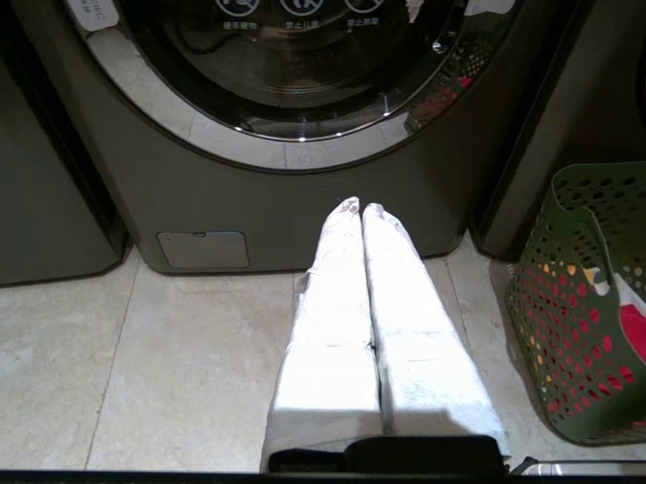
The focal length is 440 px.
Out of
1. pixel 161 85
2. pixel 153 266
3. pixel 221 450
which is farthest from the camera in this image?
pixel 153 266

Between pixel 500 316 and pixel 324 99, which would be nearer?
pixel 324 99

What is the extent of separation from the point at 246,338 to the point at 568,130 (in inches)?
25.80

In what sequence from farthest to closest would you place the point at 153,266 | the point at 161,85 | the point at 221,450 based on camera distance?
the point at 153,266, the point at 221,450, the point at 161,85

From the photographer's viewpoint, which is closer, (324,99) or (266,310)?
(324,99)

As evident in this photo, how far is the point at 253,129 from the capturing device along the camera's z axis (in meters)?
0.621

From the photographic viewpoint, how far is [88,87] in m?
0.558

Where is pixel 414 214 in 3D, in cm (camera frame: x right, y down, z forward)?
(17.0, -5.2, 81.8)

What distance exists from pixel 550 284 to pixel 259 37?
551 millimetres

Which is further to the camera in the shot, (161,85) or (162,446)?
(162,446)

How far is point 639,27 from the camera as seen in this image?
552 mm

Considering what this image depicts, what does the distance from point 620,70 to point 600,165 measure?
0.153 m

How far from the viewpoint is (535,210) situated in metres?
0.826

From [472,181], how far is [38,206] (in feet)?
2.454

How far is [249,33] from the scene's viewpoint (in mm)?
530

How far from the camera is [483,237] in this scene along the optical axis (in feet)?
3.020

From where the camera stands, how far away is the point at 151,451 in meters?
0.693

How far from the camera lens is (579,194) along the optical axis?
738 mm

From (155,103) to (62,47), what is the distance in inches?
4.63

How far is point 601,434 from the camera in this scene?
25.08 inches

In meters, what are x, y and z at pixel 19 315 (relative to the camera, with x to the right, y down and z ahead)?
(-0.597, 0.145, 0.845)

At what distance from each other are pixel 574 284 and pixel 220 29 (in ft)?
1.879

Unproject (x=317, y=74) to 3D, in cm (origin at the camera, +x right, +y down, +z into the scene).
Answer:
(-0.7, -22.4, 58.2)
